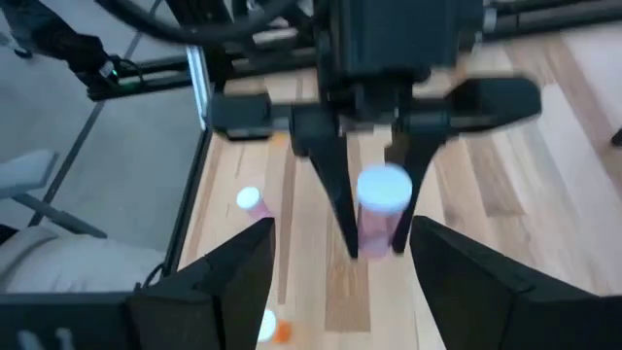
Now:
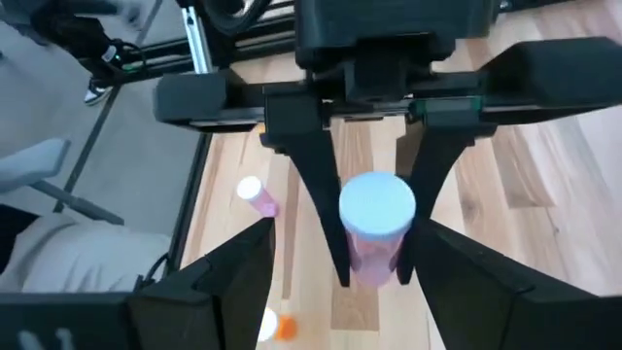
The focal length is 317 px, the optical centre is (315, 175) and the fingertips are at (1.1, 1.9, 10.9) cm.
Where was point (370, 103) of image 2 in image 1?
[374, 117]
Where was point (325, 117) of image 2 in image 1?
[337, 127]
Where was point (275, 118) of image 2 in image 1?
[300, 128]
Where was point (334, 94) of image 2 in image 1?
[341, 110]
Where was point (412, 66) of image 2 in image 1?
[402, 90]
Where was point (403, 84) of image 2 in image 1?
[397, 103]
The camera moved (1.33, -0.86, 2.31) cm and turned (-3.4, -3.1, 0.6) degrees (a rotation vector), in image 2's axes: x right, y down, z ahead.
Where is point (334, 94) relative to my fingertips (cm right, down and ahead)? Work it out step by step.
Same point in image 1: (341, 110)
Lens distortion: small
Without the rotation = (341, 110) rotated by (3.4, 3.1, -0.6) degrees = (358, 89)
Shift in x = 358 − 334 = 24 px
Pixels from centre = 358 − 315 = 43 px
Depth = (focal length × move right − pixels from centre × move ahead) ÷ shift = (317 × 1.33 − 43 × 2.31) ÷ 24 = (421.61 − 99.33) ÷ 24 = 322.28 ÷ 24 = 13.4 cm
Right of the camera = (x − centre x) × depth ÷ focal length = (334 − 315) × 13.4 ÷ 317 = 0.8 cm
Down from the camera = (y − centre y) × depth ÷ focal length = (94 − 175) × 13.4 ÷ 317 = -3.4 cm
From the fingertips = (right, down, depth) − fingertips = (0.8, -3.4, 13.4) − (1.1, 1.9, 10.9) = (-0.3, -5.3, 2.5) cm
Is that point where the fingertips would close? no
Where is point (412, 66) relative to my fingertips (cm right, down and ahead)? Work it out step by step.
Same point in image 1: (402, 90)
Lens distortion: small
Without the rotation = (402, 90) rotated by (3.4, 3.1, -0.6) degrees = (421, 67)
Shift in x = 421 − 412 = 9 px, too small to triangulate
Estimated depth ≈ 12.4 cm
Right of the camera = (x − centre x) × depth ÷ focal length = (412 − 315) × 12.4 ÷ 317 = 3.8 cm
Down from the camera = (y − centre y) × depth ÷ focal length = (66 − 175) × 12.4 ÷ 317 = -4.3 cm
From the fingertips = (right, down, depth) − fingertips = (3.8, -4.3, 12.4) − (1.1, 1.9, 10.9) = (2.7, -6.2, 1.5) cm
Is that point where the fingertips would close? no
